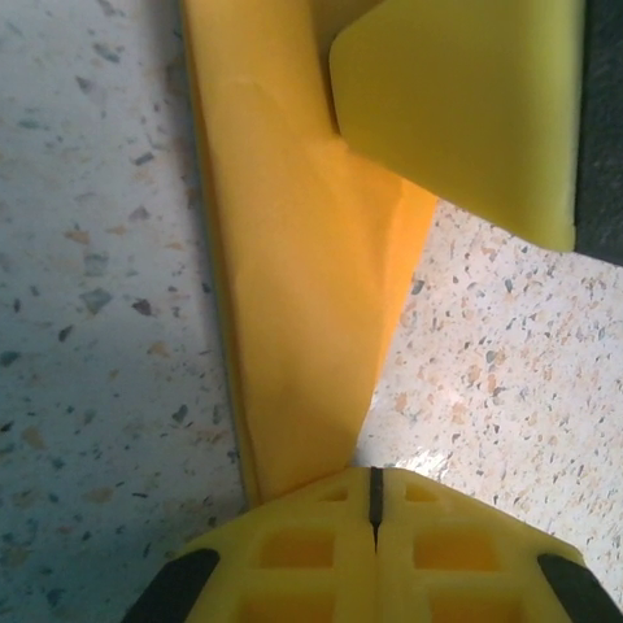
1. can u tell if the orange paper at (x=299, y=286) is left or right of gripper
For the orange paper at (x=299, y=286), it's left.
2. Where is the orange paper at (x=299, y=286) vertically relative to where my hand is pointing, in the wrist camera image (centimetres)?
You need 4.1cm up.
